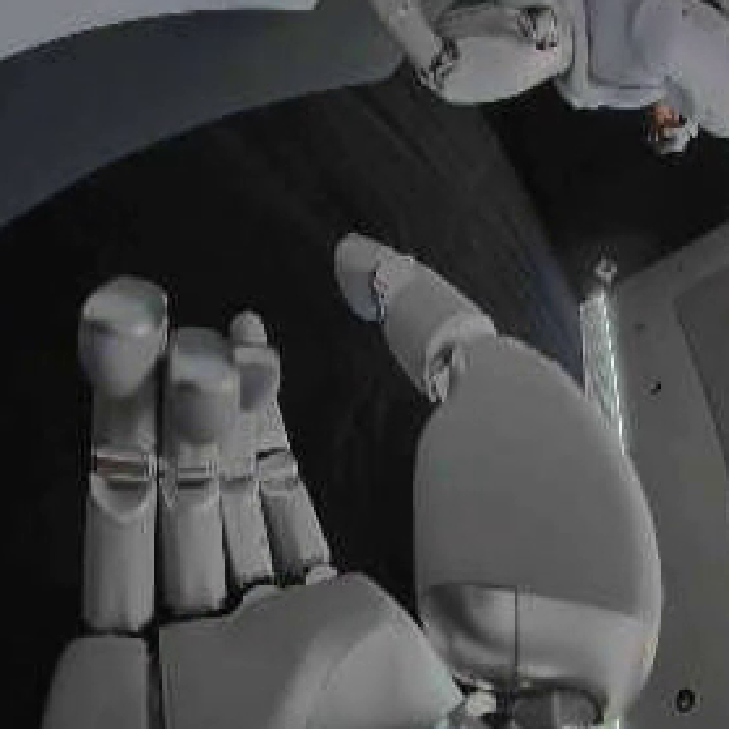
[request] distance camera point (x=184, y=121)
(A) 112.7 centimeters
(B) 29.8 centimeters
(C) 58.0 centimeters
(D) 15.4 centimeters
[reply] (B) 29.8 centimeters
[request] Which one's nearer, point (x=124, y=108) or point (x=212, y=77)?
(A) point (x=124, y=108)
(B) point (x=212, y=77)
[reply] (A) point (x=124, y=108)
[request] What's the distance from my viewpoint to point (x=288, y=30)?
(A) 86.1 centimeters
(B) 52.0 centimeters
(C) 18.9 centimeters
(D) 31.4 centimeters
[reply] (D) 31.4 centimeters
[request] From the camera, how far is point (x=327, y=64)?
(A) 46.2 centimeters
(B) 25.4 centimeters
(C) 84.1 centimeters
[reply] (A) 46.2 centimeters
[request] quick q: point (x=92, y=158) under 11 centimeters from the cam?
(A) No
(B) Yes
[reply] (A) No
[request] From this vantage point, how far off is point (x=82, y=147)?
(A) 13.0 centimeters
(B) 20.1 centimeters
[reply] (B) 20.1 centimeters
[request] What's the as-the-crow-flies distance from point (x=92, y=158) to point (x=82, y=147)?
(A) 1.9 centimeters
(B) 4.6 centimeters
(C) 3.0 centimeters
(D) 7.1 centimeters
[reply] (A) 1.9 centimeters
